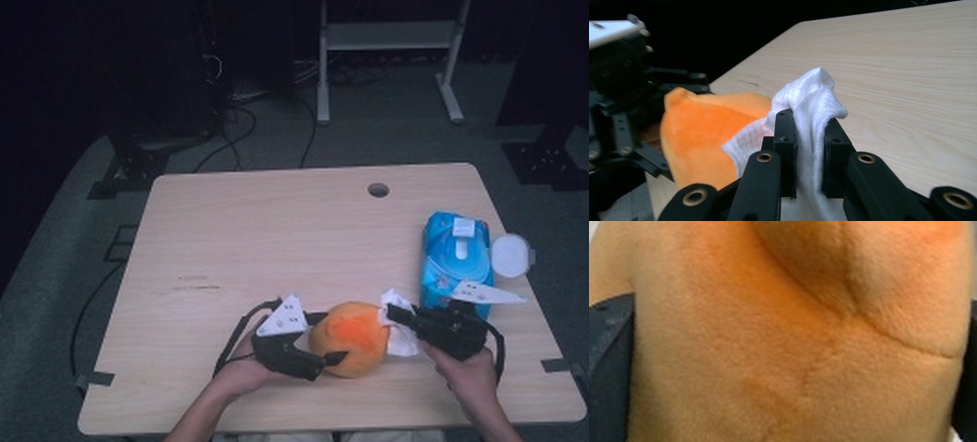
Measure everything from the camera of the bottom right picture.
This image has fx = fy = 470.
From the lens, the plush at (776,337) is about 7 centimeters away.
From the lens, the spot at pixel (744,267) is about 8 centimeters away.
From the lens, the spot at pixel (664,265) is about 8 centimeters away.
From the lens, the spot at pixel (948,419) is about 9 centimeters away.
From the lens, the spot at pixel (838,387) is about 7 centimeters away.
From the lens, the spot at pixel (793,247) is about 7 centimeters away.
